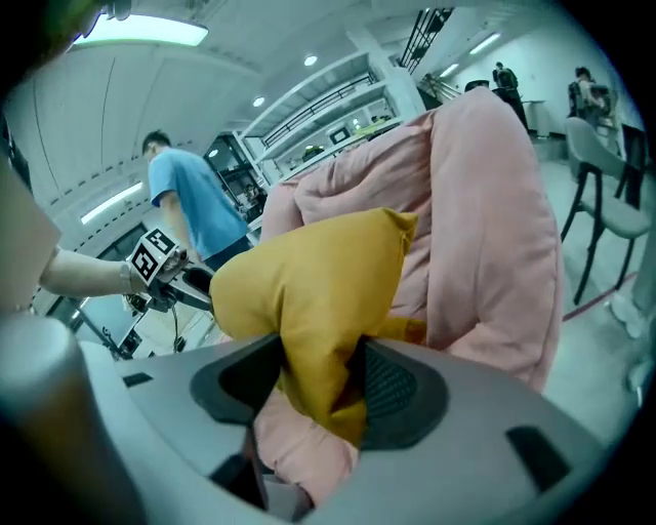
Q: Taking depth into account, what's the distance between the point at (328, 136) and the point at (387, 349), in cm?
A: Roughly 218.3 cm.
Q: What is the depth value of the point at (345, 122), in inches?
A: That's 57.0 in.
